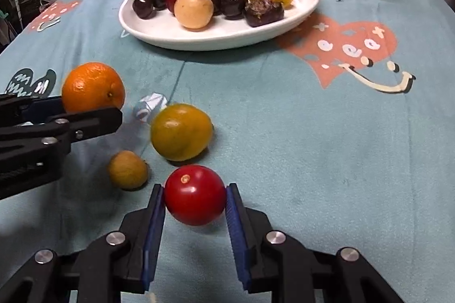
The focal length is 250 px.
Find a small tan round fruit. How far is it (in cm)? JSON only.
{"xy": [128, 169], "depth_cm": 16.2}
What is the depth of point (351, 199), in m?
0.130
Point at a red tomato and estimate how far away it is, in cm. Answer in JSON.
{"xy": [195, 194], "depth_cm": 10.8}
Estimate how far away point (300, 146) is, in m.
0.162
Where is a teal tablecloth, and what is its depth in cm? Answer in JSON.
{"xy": [341, 147], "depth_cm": 15.2}
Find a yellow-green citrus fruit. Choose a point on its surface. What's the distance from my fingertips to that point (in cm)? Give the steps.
Where the fingertips would meet: pixel (199, 197), depth ≈ 12.9 cm
Yellow-green citrus fruit: pixel (181, 131), depth ≈ 15.7 cm
Forward = object depth - fingertip depth = 15.7 - 12.9 = 2.8 cm
Right of the fingertips ≈ -1.1 cm
Down from the fingertips ≈ -3.5 cm
Straight-line distance = √(forward² + right² + down²) = √(2.8² + (-1.1)² + (-3.5)²) = 4.6 cm
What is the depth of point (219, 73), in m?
0.220
